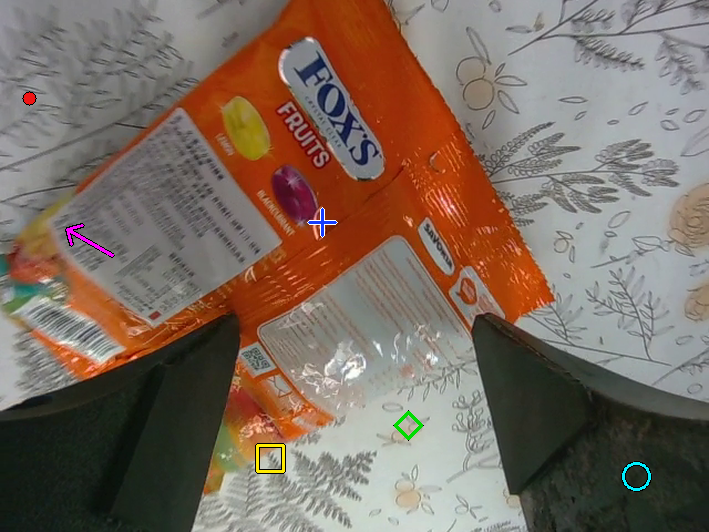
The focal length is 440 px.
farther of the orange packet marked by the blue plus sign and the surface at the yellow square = The surface at the yellow square.
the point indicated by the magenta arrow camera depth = 137 millimeters.
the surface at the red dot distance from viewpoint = 141 millimeters.
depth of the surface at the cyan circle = 64 millimeters.
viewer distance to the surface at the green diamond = 203 millimeters.
